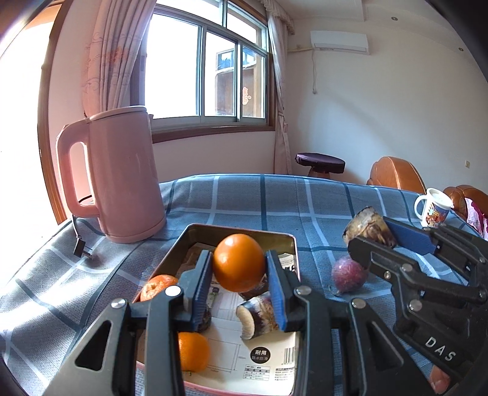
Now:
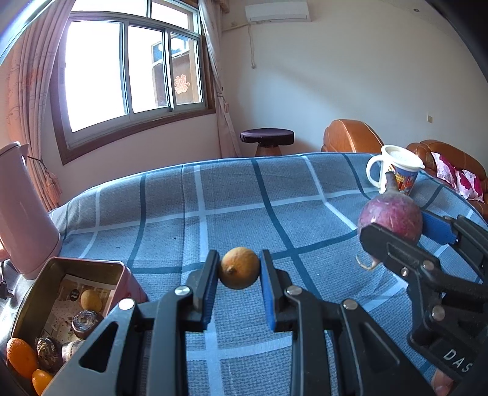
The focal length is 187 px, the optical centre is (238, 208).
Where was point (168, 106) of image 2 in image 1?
[235, 116]
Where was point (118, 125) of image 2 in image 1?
[190, 124]
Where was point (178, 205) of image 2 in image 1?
[293, 206]
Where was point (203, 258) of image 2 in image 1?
[326, 244]
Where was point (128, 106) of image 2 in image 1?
[200, 108]
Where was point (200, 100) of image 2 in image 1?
[262, 116]
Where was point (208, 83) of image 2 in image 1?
[272, 101]
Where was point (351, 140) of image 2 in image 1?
[398, 178]
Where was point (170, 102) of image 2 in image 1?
[236, 112]
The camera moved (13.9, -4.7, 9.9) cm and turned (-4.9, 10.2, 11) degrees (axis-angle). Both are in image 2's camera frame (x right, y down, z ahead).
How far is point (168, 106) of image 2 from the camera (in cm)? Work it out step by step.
In image 1: (235, 116)
Lens distortion: too large to triangulate
Estimated depth ≈ 146.0 cm
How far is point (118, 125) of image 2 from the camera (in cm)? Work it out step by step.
In image 1: (190, 124)
Lens distortion: too large to triangulate
Estimated depth ≈ 100.5 cm
